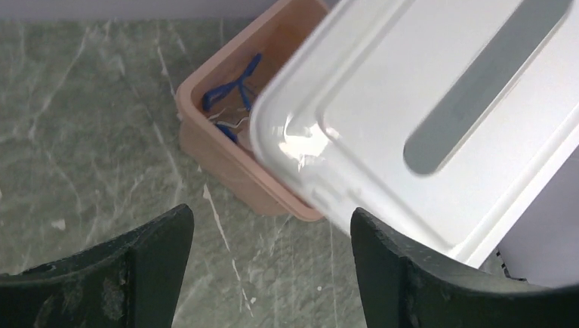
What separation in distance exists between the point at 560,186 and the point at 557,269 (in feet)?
0.640

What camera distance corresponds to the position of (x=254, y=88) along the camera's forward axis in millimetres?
534

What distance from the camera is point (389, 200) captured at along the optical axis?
22.3cm

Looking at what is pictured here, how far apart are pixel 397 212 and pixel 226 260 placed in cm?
29.4

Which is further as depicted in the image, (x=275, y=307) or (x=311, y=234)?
(x=311, y=234)

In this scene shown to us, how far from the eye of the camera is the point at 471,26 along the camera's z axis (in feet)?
0.697

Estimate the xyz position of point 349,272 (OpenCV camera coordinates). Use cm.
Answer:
(10.0, 18.1, 54.1)

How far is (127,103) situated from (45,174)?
13.5 cm

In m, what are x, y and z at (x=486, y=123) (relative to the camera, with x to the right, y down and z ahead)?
(0.138, -0.028, 0.230)

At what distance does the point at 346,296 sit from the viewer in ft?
1.720

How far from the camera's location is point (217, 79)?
0.411 meters

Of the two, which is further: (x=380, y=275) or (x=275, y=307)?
(x=275, y=307)

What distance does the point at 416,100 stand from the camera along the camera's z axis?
0.214 metres

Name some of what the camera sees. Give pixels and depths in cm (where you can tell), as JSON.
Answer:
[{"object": "lid", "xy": [388, 118], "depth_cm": 21.1}, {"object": "glasses", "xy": [234, 84]}]

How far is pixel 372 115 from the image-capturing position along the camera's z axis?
20.8cm

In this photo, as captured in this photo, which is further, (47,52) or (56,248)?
(47,52)

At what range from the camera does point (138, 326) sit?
0.298 ft

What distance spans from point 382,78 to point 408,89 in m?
0.020
